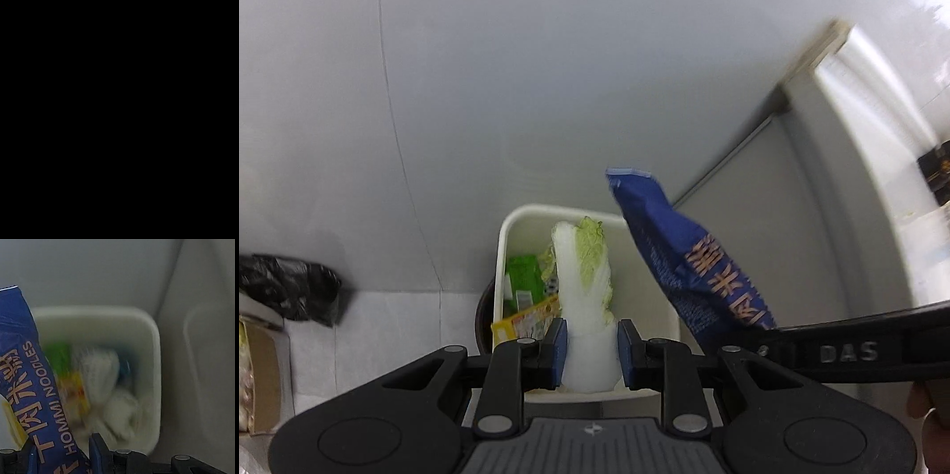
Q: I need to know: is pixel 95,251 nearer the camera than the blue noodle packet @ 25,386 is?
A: no
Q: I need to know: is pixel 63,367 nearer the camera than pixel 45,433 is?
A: no
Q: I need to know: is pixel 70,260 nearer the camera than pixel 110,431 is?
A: yes
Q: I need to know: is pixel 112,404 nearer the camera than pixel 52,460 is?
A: no
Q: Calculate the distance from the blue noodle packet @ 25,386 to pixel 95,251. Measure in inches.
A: I'd say 8.7 in.
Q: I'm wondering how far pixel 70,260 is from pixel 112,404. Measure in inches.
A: About 10.3 in, straight-line.
